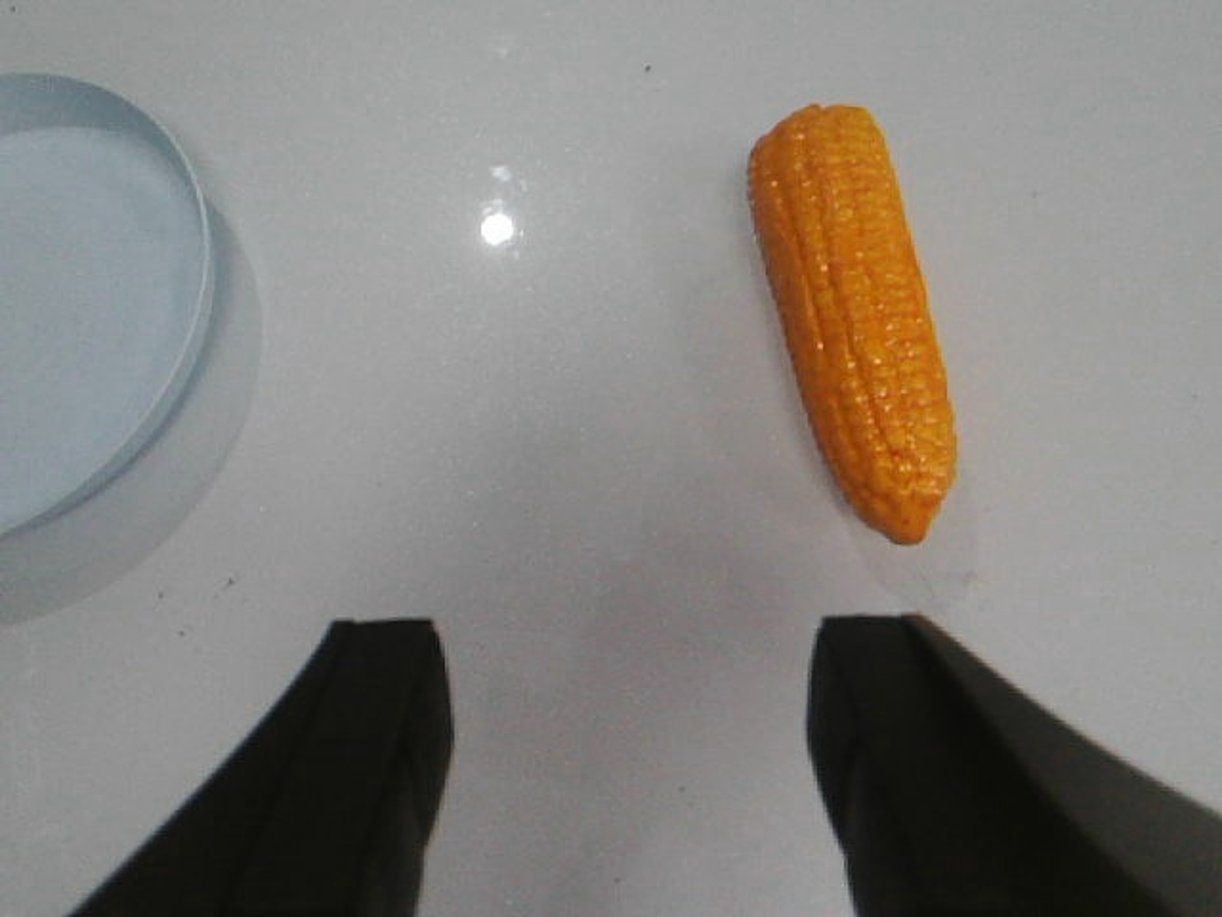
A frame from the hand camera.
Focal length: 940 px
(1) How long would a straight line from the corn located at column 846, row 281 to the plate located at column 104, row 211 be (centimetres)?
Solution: ~27.4 centimetres
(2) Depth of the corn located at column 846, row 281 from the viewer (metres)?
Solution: ~0.270 metres
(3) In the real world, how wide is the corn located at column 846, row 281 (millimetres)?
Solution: ~41 millimetres
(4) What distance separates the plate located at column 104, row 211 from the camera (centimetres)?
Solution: ~35.6 centimetres
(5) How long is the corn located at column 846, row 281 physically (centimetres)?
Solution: ~13.5 centimetres
